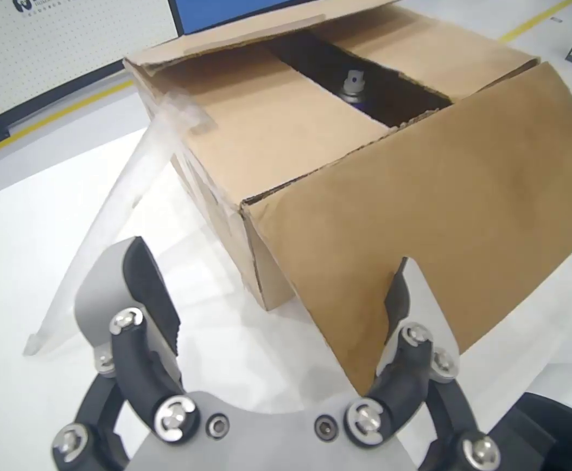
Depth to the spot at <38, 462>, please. 0.190 m, roughly.
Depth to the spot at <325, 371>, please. 0.235 m, roughly.
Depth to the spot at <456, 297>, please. 0.148 m, roughly.
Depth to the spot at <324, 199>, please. 0.141 m, roughly.
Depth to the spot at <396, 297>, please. 0.115 m, roughly.
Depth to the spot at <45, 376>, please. 0.230 m, roughly.
